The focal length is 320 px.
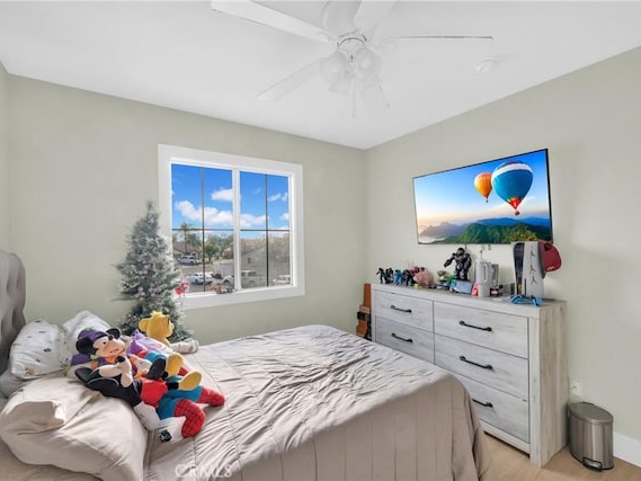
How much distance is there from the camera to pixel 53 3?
5.15 feet

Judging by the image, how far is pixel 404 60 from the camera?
2.02m

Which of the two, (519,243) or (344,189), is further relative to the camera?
(344,189)

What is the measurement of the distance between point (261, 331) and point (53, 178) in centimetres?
210

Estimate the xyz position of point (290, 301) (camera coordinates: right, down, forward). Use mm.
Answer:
(-321, 653, 3399)

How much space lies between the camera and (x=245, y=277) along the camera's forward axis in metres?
3.25

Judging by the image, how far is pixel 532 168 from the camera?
2305 millimetres

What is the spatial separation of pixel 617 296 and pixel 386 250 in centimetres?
207

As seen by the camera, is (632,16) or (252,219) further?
(252,219)

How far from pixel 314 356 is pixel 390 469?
2.61ft

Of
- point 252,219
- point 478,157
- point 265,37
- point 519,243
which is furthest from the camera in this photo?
point 252,219

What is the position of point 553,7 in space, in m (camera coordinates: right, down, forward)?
(1.16, -1.16, 1.55)

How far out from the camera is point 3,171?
209 centimetres

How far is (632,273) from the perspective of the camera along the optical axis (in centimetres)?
191

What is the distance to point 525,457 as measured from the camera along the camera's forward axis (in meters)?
2.03

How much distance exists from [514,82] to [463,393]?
218cm

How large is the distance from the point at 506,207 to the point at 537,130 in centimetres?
61

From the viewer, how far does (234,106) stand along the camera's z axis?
106 inches

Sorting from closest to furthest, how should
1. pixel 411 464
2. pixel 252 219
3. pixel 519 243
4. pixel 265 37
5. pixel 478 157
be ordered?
pixel 411 464 → pixel 265 37 → pixel 519 243 → pixel 478 157 → pixel 252 219

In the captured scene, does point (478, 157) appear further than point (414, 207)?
No

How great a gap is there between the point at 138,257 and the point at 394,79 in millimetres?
2252

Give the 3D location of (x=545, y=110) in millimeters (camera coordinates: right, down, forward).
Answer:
(1665, -955, 2291)

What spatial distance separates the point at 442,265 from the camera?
3052 mm
